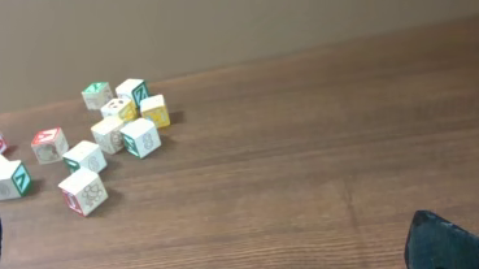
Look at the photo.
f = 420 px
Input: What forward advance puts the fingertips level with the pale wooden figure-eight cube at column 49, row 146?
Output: Around 13.5 inches
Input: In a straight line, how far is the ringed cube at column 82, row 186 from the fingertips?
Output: Around 13.0 inches
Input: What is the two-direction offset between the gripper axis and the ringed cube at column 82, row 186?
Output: Left 4.6 inches, then down 7.4 inches
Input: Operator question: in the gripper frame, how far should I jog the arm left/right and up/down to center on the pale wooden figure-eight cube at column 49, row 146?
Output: Left 7.2 inches, then down 8.3 inches
